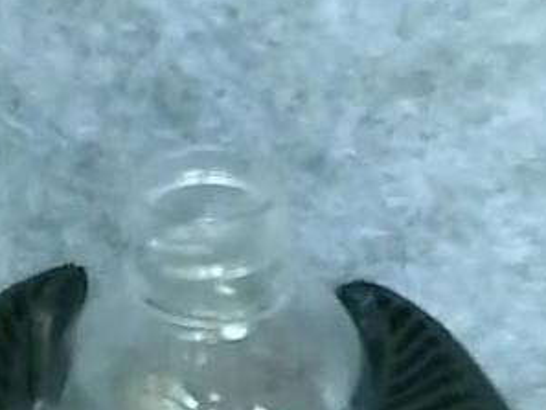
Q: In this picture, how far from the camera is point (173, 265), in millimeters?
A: roughly 112 mm
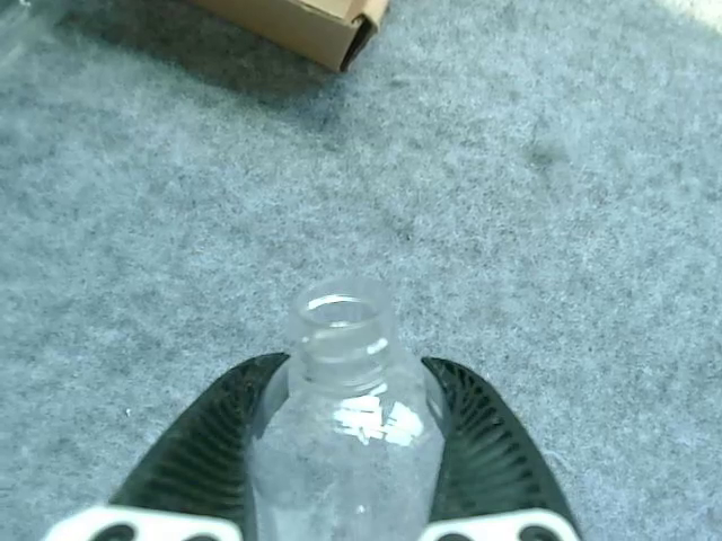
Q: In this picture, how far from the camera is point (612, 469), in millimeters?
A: roughly 210 mm
